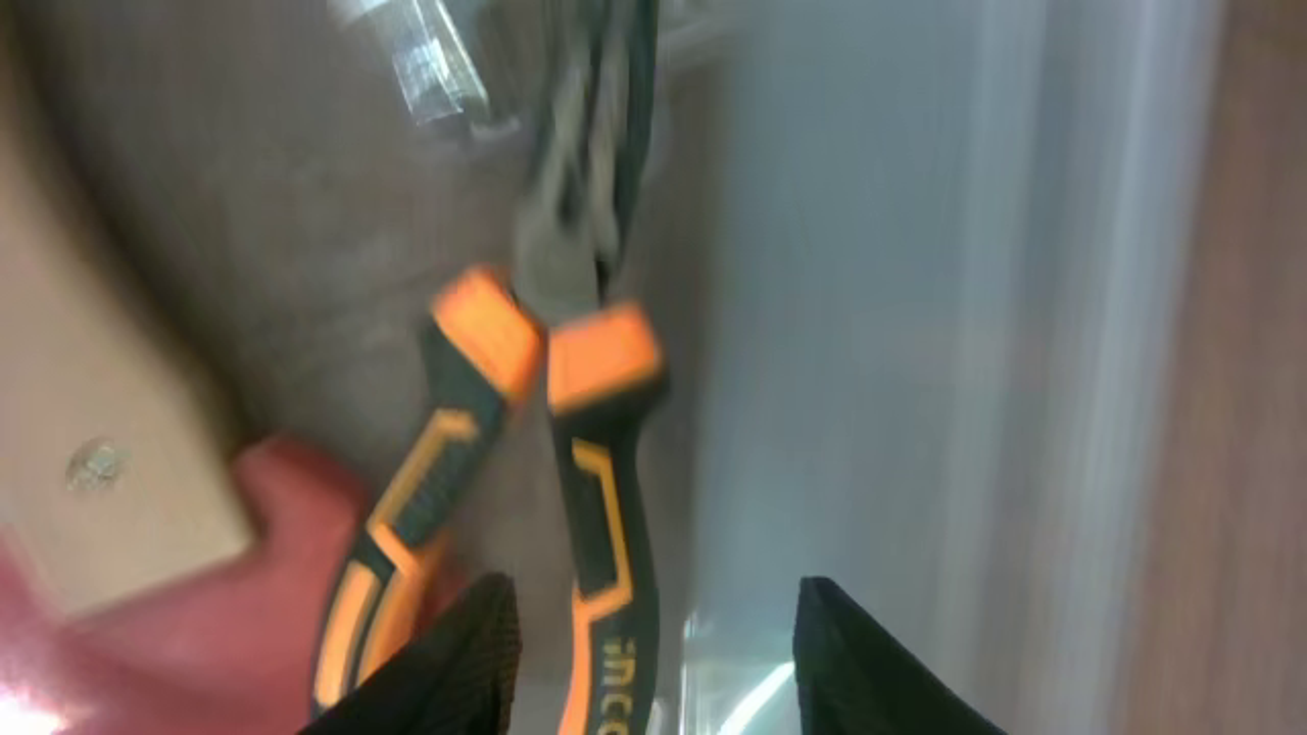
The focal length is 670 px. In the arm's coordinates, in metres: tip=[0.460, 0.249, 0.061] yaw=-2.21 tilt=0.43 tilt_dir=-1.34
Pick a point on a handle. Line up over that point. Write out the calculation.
Handle: pixel (356, 635)
Going straight down, the gripper lands at: (568, 483)
Gap right in the image: about -0.043 m
Gap up in the image: about -0.014 m
Image right, in the arm's axes = (cos(yaw), sin(yaw)) = (cos(-2.21), sin(-2.21)) = (-0.597, -0.803)
Image up, in the arm's axes = (-sin(yaw), cos(yaw)) = (0.803, -0.597)
Move = gap right * image right + gap up * image up = -0.043 * (-0.597, -0.803) + (-0.014) * (0.803, -0.597) = (0.014, 0.043) m
Goal = tip + move = (0.460, 0.249) + (0.014, 0.043) = (0.474, 0.292) m
Distance to move = sqrt(0.014^2 + 0.043^2) = 0.045 m
Lined up to begin with (within 0.02 m)? 0.045 >= 0.02, so no
